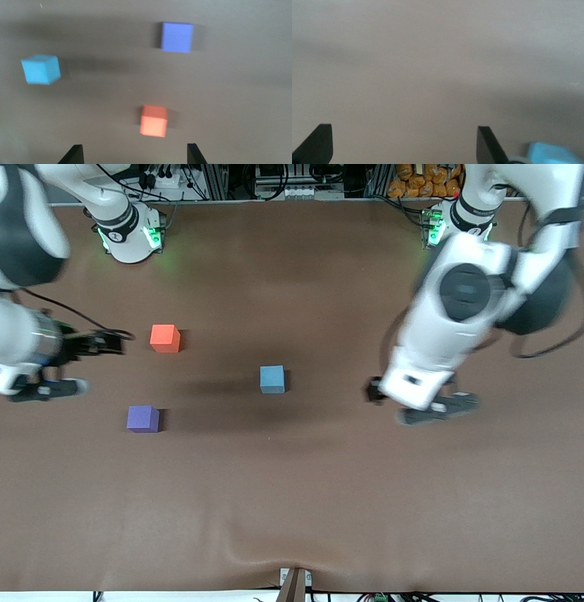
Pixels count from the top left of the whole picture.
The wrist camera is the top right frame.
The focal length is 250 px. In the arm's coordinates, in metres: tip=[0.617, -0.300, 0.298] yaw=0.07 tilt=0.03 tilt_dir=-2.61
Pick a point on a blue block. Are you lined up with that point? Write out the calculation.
Blue block: at (555, 159)
Where the gripper would land: (419, 64)
Error right in the image: about 0.224 m
Error up in the image: about -0.152 m
Image right, in the arm's axes = (cos(yaw), sin(yaw)) = (cos(0.07), sin(0.07)) = (0.998, 0.070)
Image up, in the arm's axes = (-sin(yaw), cos(yaw)) = (-0.070, 0.998)
Move = error right * image right + error up * image up = 0.224 * (0.998, 0.070) + (-0.152) * (-0.070, 0.998) = (0.234, -0.136) m
Target = tip + move = (0.617, -0.300) + (0.234, -0.136) = (0.851, -0.436) m
Distance to move = sqrt(0.234^2 + (-0.136)^2) = 0.271 m
Lined up (within 0.02 m)? 0.271 >= 0.02, so no
